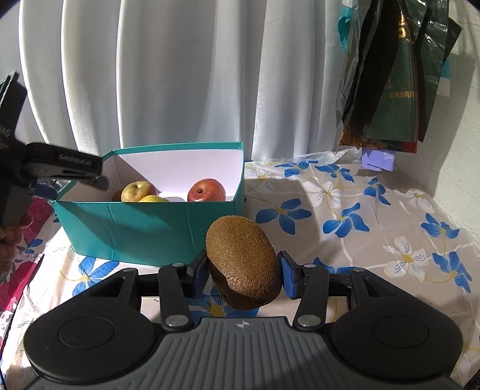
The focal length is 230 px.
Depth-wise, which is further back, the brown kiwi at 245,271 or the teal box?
teal box
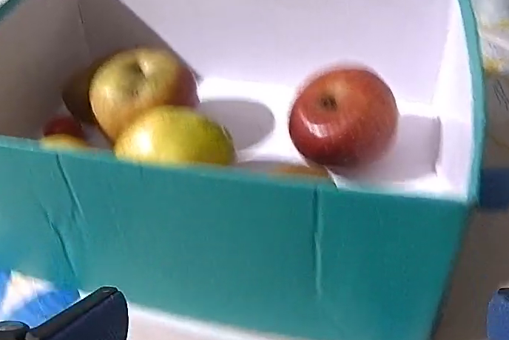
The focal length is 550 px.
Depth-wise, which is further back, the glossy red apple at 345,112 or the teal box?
glossy red apple
